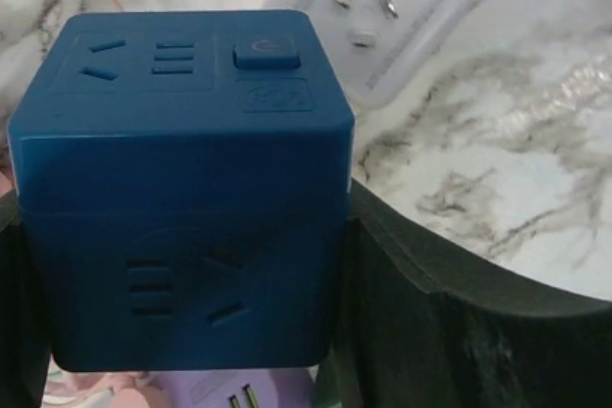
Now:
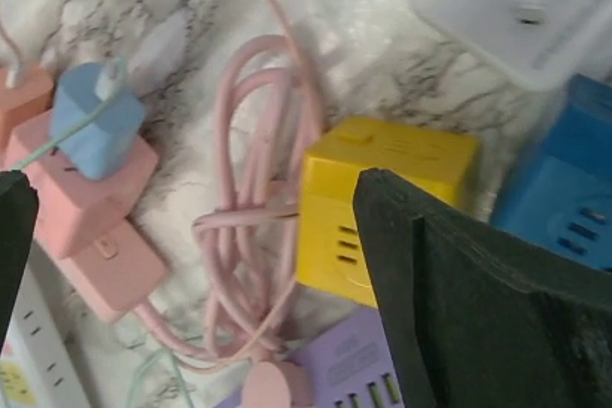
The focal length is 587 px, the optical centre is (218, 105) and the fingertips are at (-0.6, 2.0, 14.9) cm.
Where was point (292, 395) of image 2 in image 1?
out of view
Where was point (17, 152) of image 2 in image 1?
out of view
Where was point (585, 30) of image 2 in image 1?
[407, 54]
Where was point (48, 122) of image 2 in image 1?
out of view
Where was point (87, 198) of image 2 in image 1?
out of view
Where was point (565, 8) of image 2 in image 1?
[391, 34]
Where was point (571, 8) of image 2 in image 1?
[395, 34]
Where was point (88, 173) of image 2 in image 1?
out of view
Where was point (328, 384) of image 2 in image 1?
[190, 403]
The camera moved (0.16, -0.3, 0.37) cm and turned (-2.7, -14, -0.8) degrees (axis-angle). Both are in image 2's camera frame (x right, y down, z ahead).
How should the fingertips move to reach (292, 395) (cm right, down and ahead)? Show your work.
Match in image 1: out of view, so can't triangulate
Depth by eye: about 27.5 cm
Right of the camera = (x - centre x) * depth / focal length = (292 - 218) * 27.5 / 587 = 3.5 cm
Down from the camera = (y - centre y) * depth / focal length = (395 - 105) * 27.5 / 587 = 13.6 cm
Offset = (right, down, depth) - fingertips = (3.5, 13.6, 27.5) - (-0.6, 2.0, 14.9) = (4.1, 11.6, 12.6) cm
Would closing now pinch that exact spot? no
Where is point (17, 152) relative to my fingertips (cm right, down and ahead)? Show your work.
Match in image 1: out of view, so can't triangulate
Depth by eye: about 30.6 cm
Right of the camera = (x - centre x) * depth / focal length = (17 - 218) * 30.6 / 587 = -10.5 cm
Down from the camera = (y - centre y) * depth / focal length = (152 - 105) * 30.6 / 587 = 2.5 cm
Offset = (right, down, depth) - fingertips = (-10.5, 2.5, 30.6) - (-0.6, 2.0, 14.9) = (-9.9, 0.5, 15.7) cm
Would closing now pinch that exact spot? no
